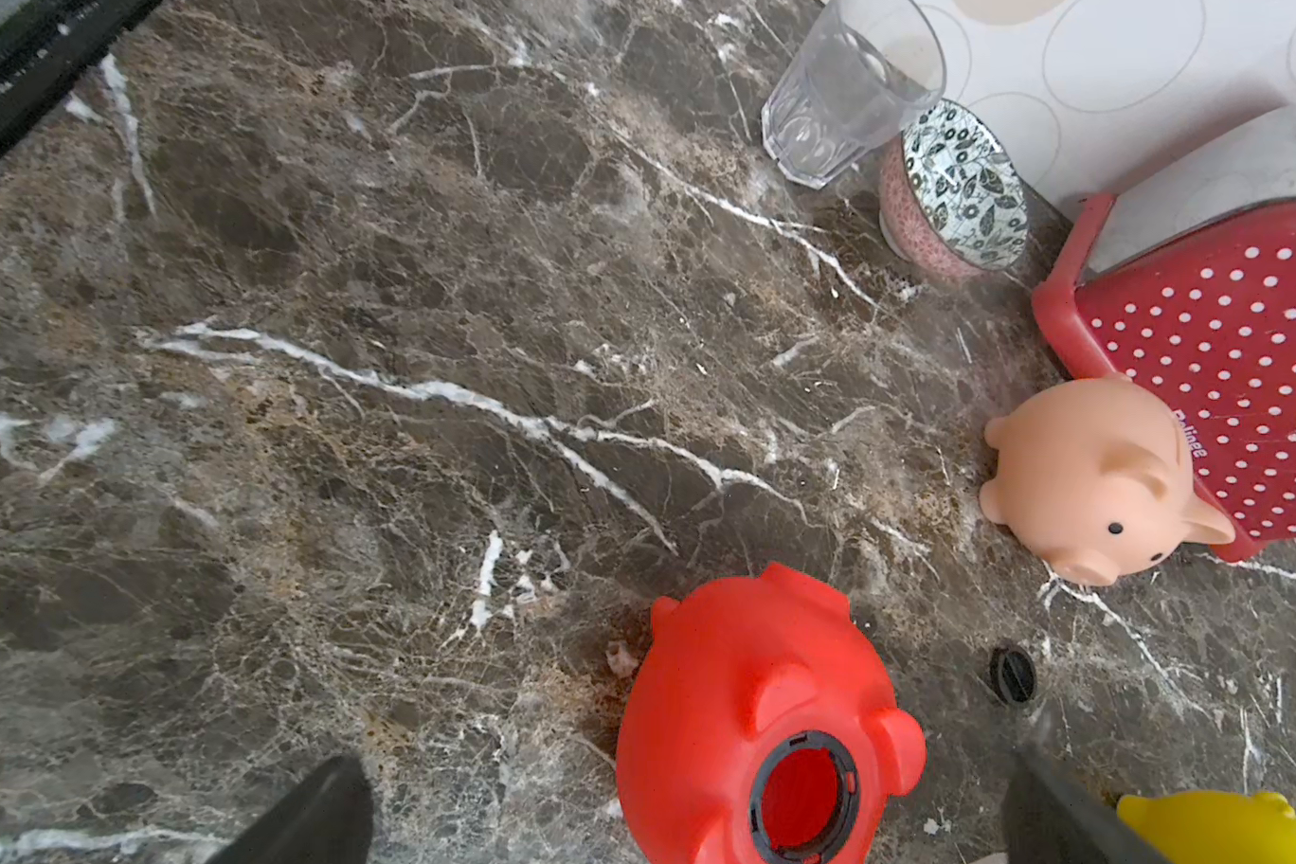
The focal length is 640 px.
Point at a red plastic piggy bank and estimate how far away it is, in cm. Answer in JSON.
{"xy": [771, 745], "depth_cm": 21.3}
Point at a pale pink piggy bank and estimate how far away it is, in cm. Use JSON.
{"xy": [1093, 495], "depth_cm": 36.1}
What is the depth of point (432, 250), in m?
0.30
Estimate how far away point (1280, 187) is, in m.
0.39
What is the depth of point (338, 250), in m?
0.28
